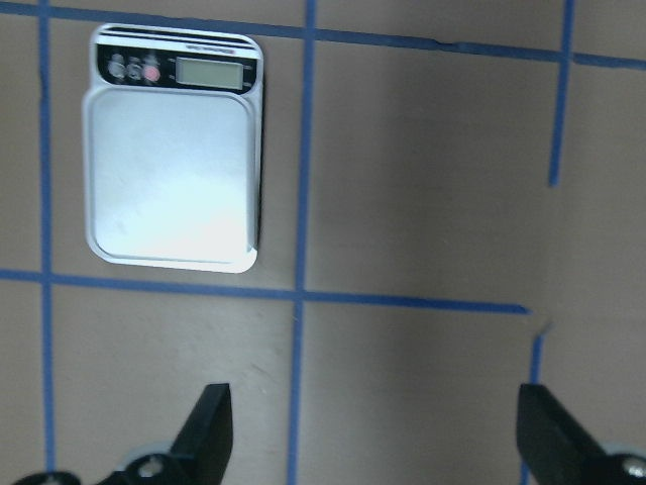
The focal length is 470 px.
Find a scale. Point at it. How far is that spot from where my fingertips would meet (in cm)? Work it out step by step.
Where the fingertips would meet: at (365, 355), depth ≈ 15.9 cm
Scale: at (174, 100), depth ≈ 41.3 cm
Ahead = object depth − fingertip depth = 41.3 − 15.9 = 25.4 cm
Right of the fingertips ≈ -14.9 cm
Down from the fingertips ≈ -16.2 cm
Total distance = √(ahead² + right² + down²) = √(25.4² + (-14.9)² + (-16.2)²) = 33.6 cm
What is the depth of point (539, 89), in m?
0.447
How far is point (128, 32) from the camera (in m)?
0.420
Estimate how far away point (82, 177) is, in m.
0.444
